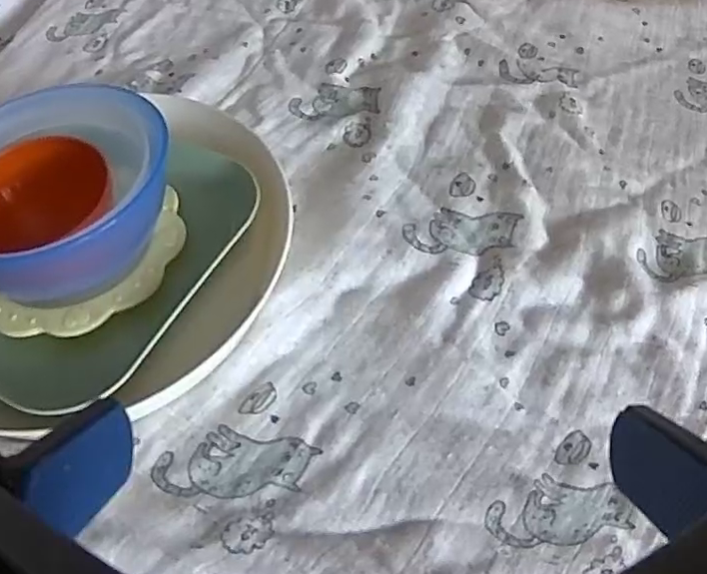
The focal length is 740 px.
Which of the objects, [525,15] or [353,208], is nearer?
[353,208]

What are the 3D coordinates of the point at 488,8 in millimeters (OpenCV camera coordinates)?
(81, -167, 419)

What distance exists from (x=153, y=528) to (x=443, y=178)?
0.639 feet

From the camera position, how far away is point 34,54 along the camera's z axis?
1.365 feet

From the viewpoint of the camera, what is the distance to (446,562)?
0.721 ft

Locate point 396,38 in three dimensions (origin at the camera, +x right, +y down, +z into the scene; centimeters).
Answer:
(2.5, -14.2, 40.7)

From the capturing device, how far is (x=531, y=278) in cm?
29.3

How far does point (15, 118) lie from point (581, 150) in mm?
262

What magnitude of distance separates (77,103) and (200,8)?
0.567 feet

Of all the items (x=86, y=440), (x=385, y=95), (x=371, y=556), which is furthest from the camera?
(x=385, y=95)

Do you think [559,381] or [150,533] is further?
[559,381]

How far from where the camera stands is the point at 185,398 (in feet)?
0.846

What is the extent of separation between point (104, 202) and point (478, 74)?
219 millimetres

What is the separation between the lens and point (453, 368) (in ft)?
0.877

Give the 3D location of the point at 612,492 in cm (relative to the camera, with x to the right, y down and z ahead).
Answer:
(8.8, 7.1, 23.6)

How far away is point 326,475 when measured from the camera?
241 mm

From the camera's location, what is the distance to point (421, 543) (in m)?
0.224

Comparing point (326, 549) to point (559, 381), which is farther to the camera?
point (559, 381)

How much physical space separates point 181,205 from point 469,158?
134 millimetres

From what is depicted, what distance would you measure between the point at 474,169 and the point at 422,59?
0.296ft

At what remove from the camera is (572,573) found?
217mm

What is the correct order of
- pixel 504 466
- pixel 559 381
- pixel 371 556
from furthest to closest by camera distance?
pixel 559 381 > pixel 504 466 > pixel 371 556

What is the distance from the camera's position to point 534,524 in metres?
0.229
